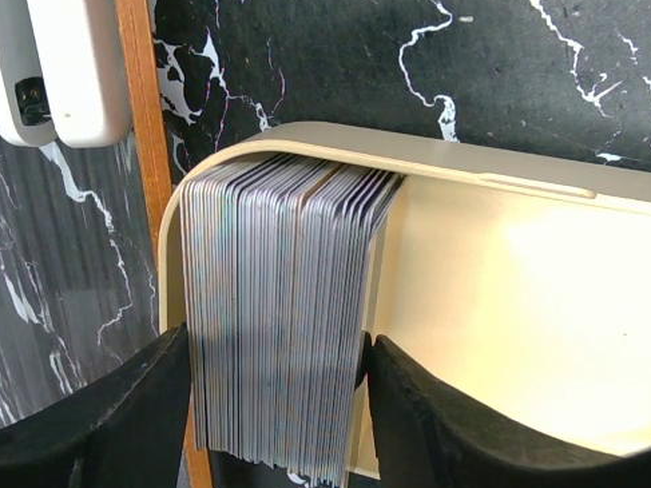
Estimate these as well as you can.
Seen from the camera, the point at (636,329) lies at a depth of 16.8cm.
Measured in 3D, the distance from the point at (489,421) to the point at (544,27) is 11.3cm.
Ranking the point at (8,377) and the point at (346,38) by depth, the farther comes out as the point at (8,377).
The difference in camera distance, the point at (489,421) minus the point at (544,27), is -6.5cm.
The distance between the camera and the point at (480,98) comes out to 15.8cm.
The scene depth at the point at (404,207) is 17.2cm.
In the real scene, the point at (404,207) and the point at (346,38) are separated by 5.5cm, point to point.
